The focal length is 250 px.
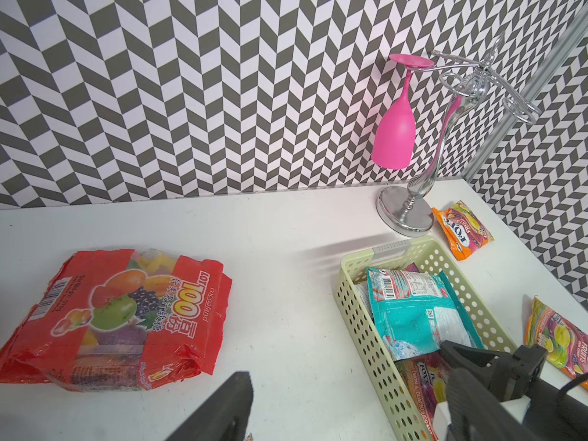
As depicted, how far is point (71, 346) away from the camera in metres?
0.277

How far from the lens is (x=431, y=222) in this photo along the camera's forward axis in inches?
22.39

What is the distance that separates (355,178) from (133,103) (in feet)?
1.475

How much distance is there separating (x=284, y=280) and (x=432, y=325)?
24.1 centimetres

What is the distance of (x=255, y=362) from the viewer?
1.094 feet

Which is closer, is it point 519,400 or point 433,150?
point 519,400

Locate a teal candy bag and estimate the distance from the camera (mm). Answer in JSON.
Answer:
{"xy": [414, 316], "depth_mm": 335}

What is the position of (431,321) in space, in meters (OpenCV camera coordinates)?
(0.204, 0.139, 0.332)

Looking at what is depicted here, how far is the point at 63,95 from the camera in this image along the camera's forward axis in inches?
14.46

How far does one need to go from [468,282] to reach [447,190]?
1.450 feet

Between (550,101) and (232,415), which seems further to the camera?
(550,101)

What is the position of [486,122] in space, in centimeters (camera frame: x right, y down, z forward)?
(54.8, -26.5, 63.8)

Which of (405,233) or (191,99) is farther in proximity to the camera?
(405,233)

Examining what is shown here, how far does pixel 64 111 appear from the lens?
379 mm

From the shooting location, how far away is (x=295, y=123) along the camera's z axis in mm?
474

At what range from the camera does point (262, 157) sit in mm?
505

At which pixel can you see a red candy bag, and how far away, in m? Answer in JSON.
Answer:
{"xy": [116, 316], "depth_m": 0.297}

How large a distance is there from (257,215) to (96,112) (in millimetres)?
261

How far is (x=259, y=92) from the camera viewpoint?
1.377 ft
